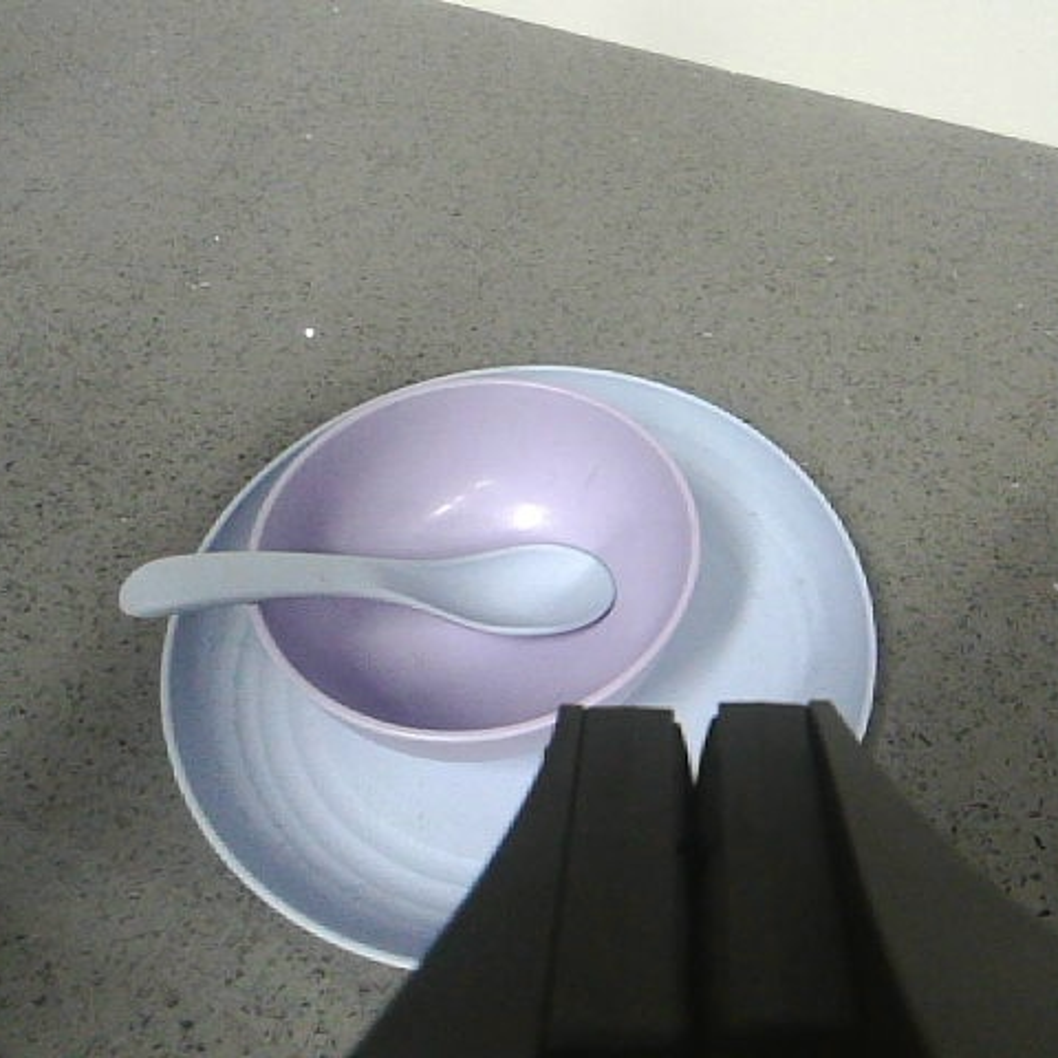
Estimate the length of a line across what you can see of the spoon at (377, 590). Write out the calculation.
True span: about 15.0 cm
Edges: (120, 590), (613, 590)
Apparent span = 613 - 120 = 493 px
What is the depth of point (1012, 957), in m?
0.072
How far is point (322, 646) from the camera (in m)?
0.328
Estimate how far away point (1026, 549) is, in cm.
41.8
